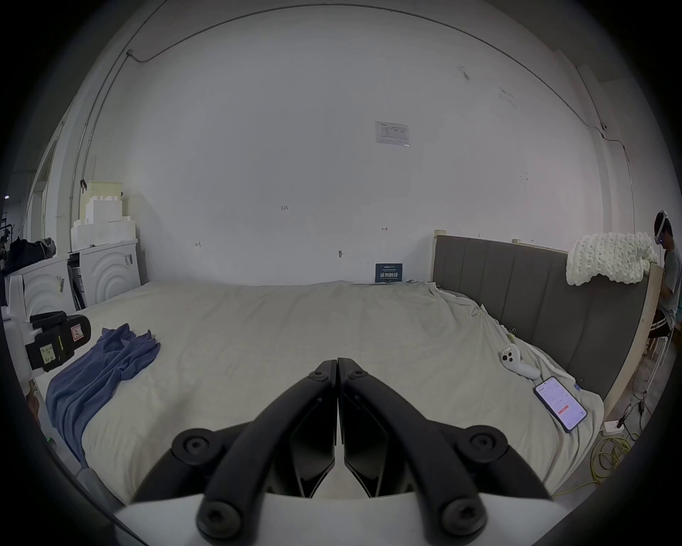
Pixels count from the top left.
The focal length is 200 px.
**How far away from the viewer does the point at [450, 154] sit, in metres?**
The point at [450, 154] sits about 1.107 metres away.

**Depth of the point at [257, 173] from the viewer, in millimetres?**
About 1085 millimetres from the camera.

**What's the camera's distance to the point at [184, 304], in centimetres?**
That's 76.5 centimetres.

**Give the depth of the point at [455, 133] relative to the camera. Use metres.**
It's about 1.069 metres away.

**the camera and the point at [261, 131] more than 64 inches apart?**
No

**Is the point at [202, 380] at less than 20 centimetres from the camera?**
No

